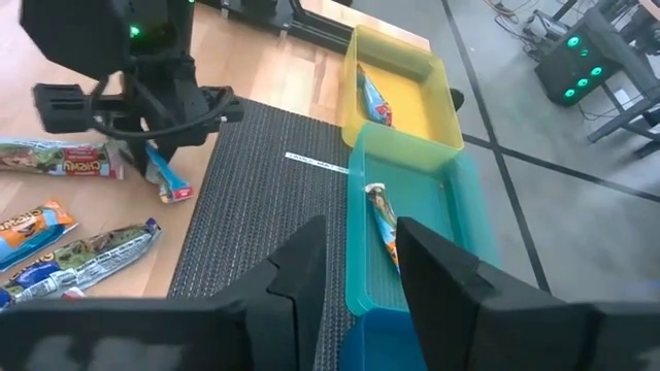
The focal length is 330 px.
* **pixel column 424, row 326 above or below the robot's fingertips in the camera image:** Below.
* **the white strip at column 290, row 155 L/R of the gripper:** Left.
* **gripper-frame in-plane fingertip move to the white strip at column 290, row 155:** Left by 2.7 in and down by 2.8 in.
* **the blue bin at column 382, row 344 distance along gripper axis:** 7.3 in.
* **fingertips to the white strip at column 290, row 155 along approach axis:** 14.3 in.
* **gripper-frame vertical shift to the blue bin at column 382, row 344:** Down by 9.4 in.
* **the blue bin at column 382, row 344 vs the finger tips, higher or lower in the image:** Lower.
